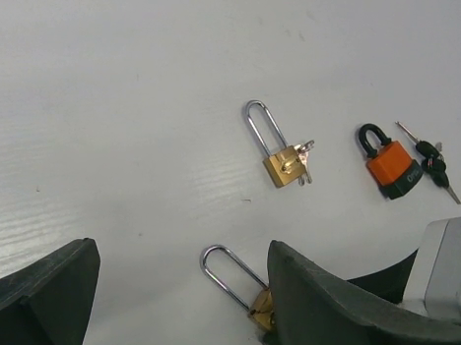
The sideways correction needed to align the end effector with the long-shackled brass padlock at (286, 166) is 7.7cm right.
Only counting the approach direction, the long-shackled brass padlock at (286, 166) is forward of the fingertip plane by 13.7cm.
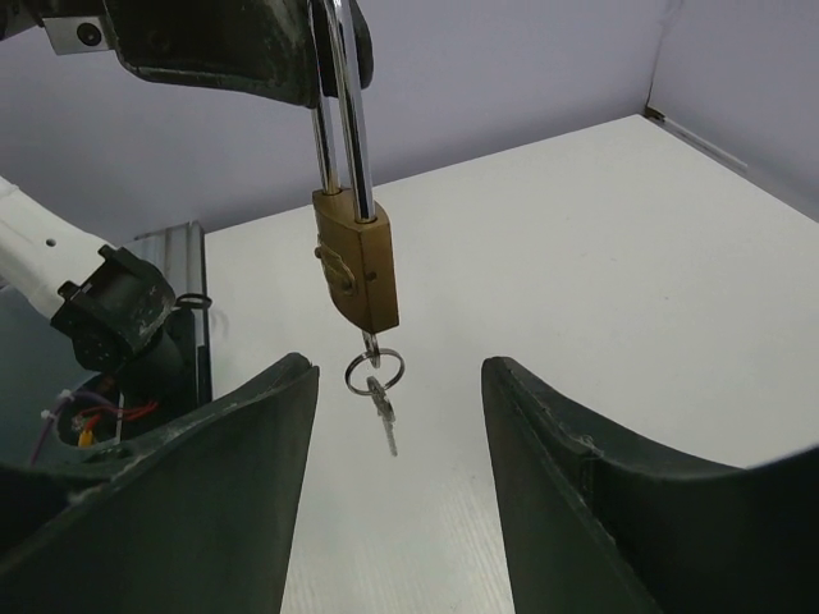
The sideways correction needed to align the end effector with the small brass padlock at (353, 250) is 0.9cm left.
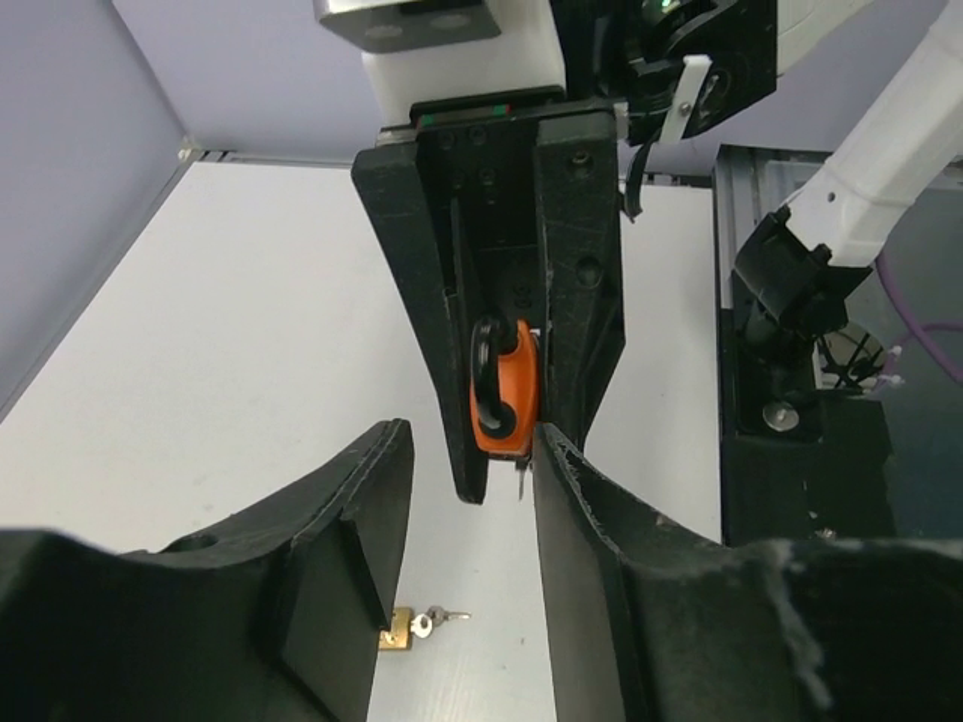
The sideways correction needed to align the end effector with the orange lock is 0.9cm right.
